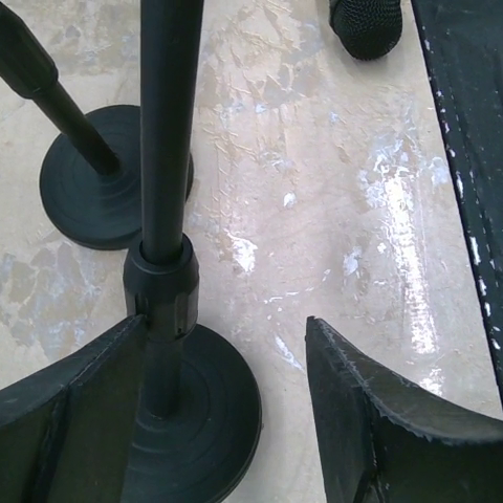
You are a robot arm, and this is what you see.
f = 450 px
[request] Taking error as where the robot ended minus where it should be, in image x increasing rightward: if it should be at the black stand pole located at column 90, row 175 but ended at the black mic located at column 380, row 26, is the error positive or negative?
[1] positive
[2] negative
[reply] 1
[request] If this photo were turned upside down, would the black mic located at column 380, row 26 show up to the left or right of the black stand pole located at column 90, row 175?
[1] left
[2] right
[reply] 1
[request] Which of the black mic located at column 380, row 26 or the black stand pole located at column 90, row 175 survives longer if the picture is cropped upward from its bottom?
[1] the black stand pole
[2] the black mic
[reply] 2
